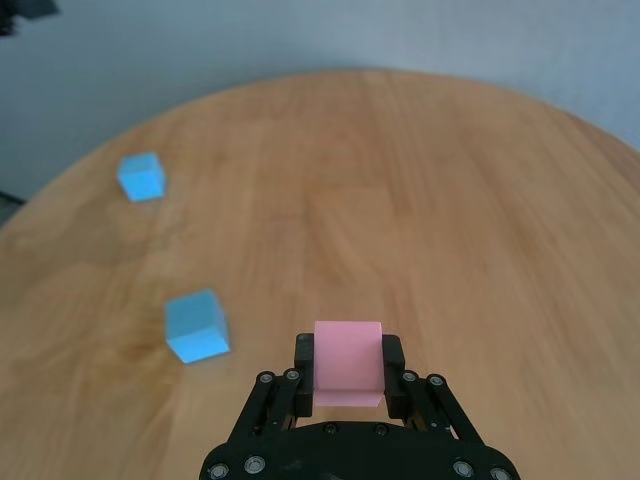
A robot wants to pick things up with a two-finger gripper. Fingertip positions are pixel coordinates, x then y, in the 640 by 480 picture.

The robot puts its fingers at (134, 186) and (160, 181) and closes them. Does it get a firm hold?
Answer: No

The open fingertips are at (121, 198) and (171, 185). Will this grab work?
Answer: Yes

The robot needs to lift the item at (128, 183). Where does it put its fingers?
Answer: [[119, 189], [174, 178]]

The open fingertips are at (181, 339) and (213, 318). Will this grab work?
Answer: No

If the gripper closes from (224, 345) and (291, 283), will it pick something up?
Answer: No

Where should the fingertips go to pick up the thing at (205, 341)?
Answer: [[162, 345], [241, 321]]

